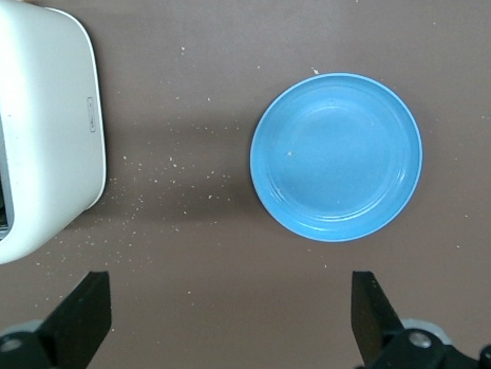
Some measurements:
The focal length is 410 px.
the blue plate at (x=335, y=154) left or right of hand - right
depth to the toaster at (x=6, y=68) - 30.7 cm
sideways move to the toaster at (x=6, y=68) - 17.9 cm left
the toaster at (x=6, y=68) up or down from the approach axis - up
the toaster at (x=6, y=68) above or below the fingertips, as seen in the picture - above
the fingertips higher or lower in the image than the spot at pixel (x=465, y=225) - lower
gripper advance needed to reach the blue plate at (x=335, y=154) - 32.3 cm
